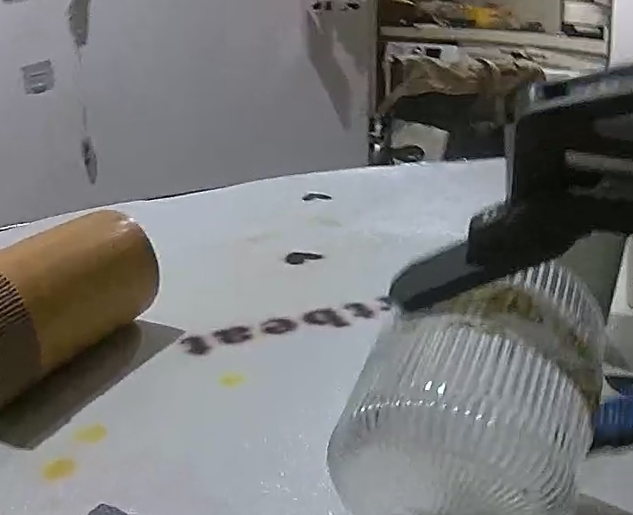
Question: So how far away from us is the white table at (228, 450) in this picture? Give it in inches. It may not be in the frame, in which case answer "none".
Answer: roughly 10.4in

Question: Looking at this photo, what's the depth of pixel (126, 427)? Give it in inches.
Answer: roughly 11.1in

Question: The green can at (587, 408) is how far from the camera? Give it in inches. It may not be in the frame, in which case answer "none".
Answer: none

